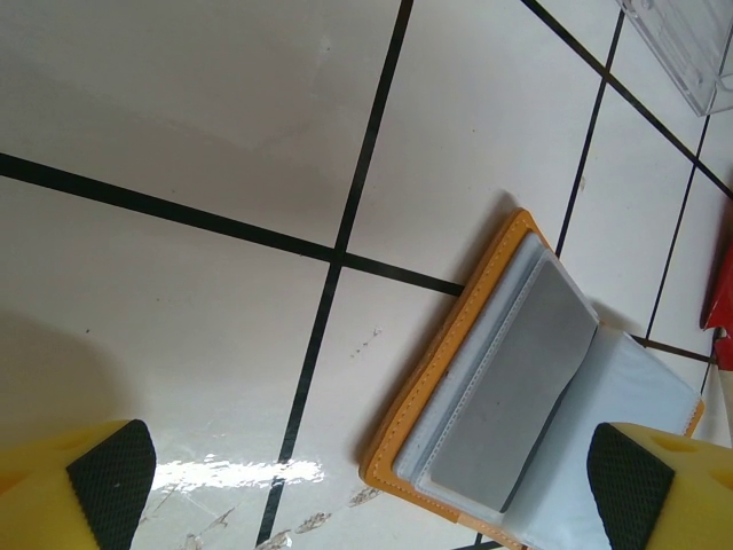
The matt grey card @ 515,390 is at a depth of 165mm.
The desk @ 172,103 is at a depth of 96mm.
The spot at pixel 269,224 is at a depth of 113mm.
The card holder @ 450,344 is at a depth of 147mm.
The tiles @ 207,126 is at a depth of 101mm.
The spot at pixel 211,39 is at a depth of 99mm.
